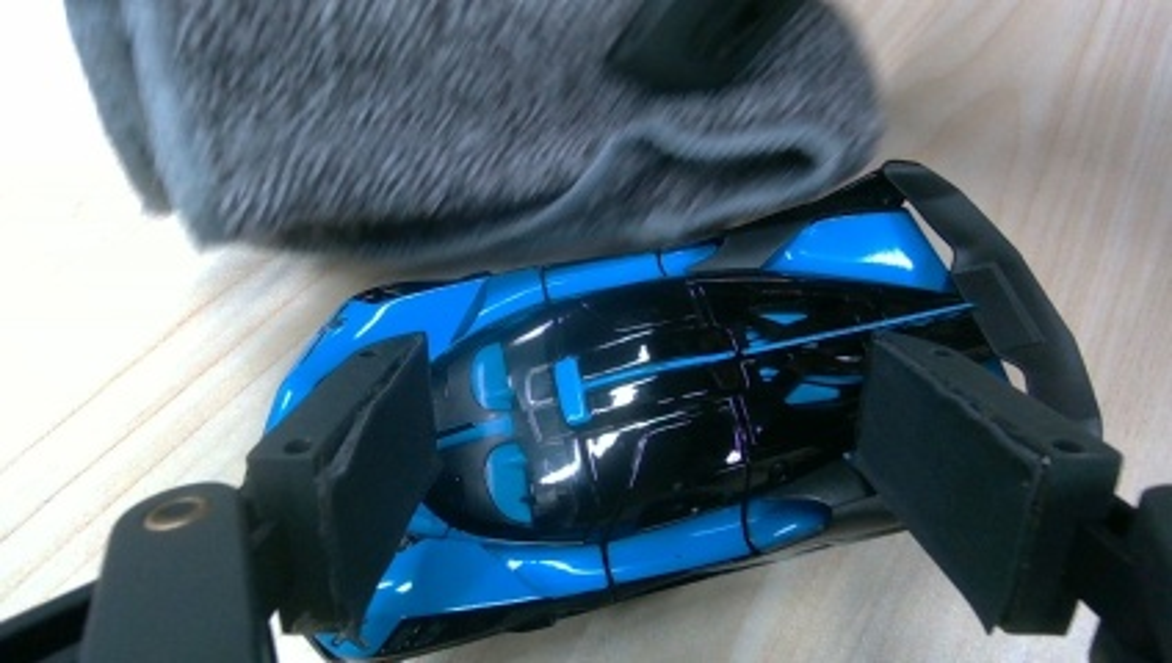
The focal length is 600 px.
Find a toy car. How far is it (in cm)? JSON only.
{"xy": [648, 377], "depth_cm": 10.1}
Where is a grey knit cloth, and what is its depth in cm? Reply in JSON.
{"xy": [421, 131], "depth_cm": 10.8}
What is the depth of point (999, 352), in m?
0.108
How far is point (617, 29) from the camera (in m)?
0.112
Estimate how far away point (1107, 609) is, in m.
0.057
